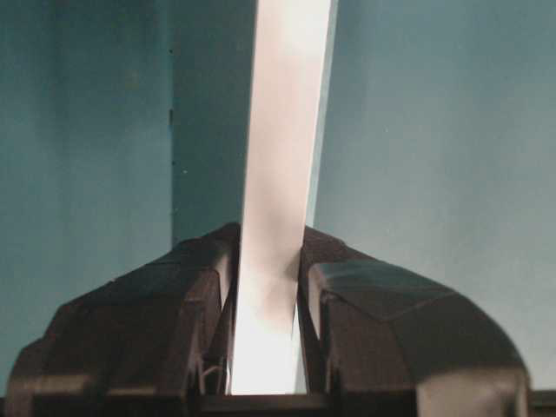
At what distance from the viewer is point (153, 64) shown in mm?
203

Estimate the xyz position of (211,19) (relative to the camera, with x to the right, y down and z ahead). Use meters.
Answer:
(-0.020, -0.066, 0.197)

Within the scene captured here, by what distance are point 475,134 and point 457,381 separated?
17.2 cm

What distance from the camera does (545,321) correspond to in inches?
9.35

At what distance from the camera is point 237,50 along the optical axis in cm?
20.0

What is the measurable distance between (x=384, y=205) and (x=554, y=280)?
0.08 m

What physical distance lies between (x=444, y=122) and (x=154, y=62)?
113mm

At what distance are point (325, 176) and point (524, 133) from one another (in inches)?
3.07

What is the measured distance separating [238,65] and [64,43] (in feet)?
0.21

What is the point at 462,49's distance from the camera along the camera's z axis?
206mm

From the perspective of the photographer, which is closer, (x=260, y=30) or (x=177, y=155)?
(x=260, y=30)

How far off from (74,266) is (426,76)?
0.16 m

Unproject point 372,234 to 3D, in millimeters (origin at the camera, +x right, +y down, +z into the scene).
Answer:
(43, 12, 228)

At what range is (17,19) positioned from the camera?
192 mm

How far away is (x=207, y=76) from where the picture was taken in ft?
0.67

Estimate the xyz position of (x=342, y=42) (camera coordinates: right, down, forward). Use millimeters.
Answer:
(28, -60, 205)

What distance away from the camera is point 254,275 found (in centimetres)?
13.7

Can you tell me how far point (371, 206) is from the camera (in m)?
0.23

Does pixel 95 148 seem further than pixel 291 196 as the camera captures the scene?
Yes

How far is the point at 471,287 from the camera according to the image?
238 millimetres

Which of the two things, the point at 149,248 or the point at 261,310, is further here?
the point at 149,248
